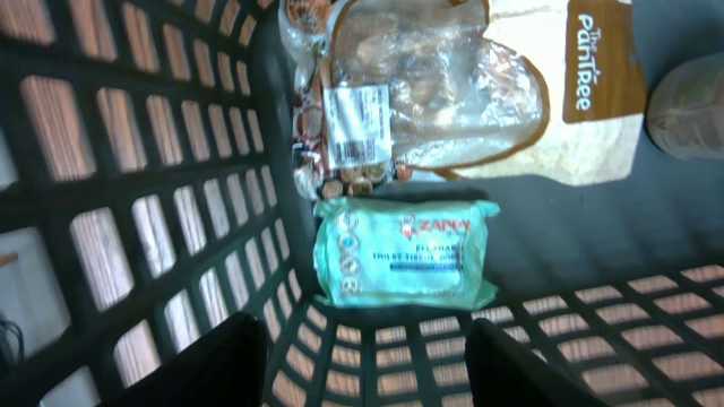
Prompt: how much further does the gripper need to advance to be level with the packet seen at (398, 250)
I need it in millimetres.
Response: 132 mm

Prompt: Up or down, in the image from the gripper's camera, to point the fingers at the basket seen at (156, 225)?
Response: up

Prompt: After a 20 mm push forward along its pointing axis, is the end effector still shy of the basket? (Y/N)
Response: Y

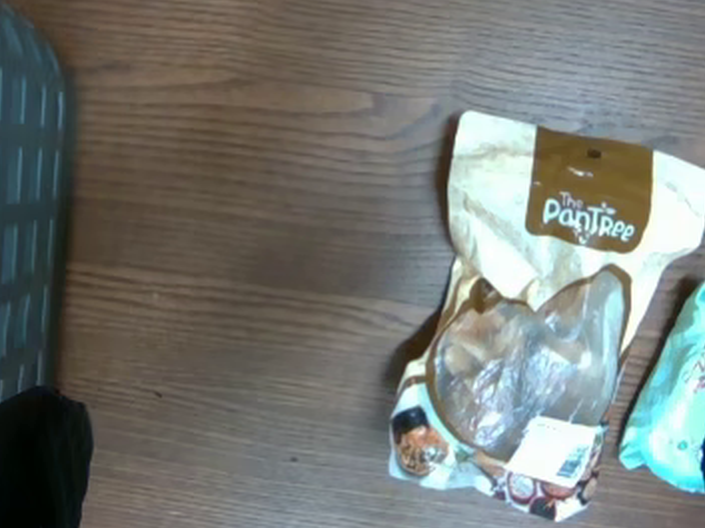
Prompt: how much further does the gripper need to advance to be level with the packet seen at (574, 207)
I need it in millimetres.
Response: 240 mm

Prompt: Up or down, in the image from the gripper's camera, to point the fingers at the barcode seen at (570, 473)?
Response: down

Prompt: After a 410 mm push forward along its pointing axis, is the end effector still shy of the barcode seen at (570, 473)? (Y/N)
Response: N

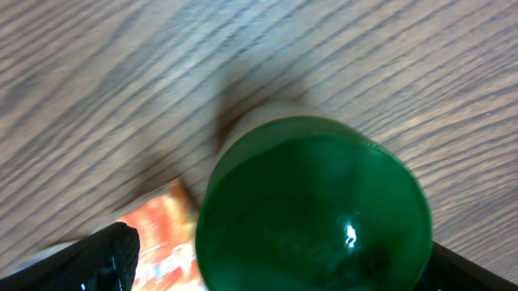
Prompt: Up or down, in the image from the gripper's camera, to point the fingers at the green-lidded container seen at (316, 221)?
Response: up

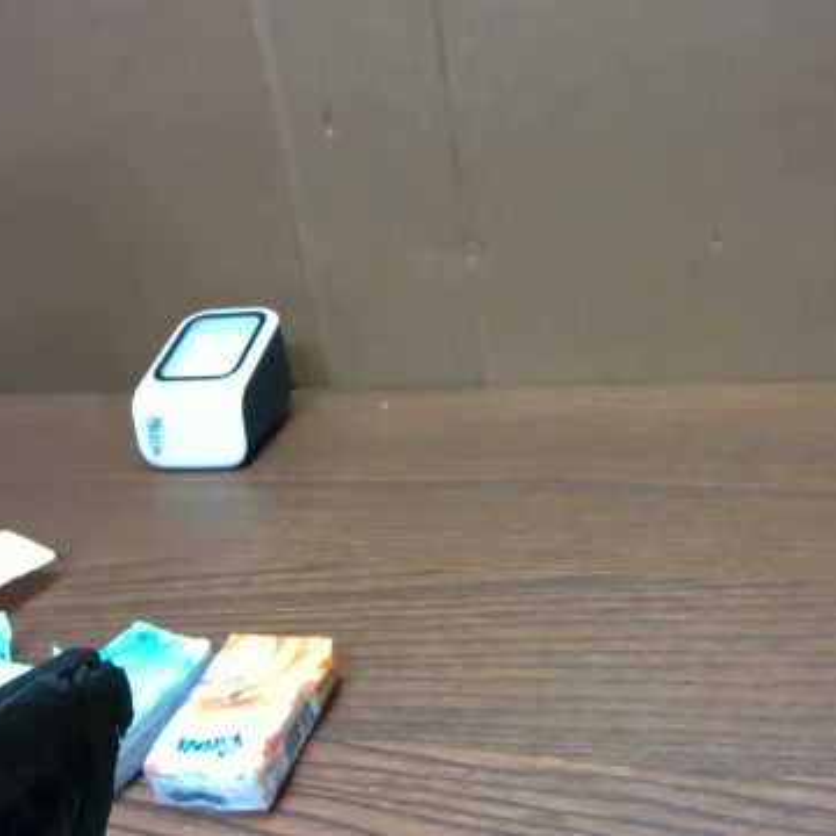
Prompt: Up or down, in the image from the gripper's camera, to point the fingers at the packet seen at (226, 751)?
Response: down

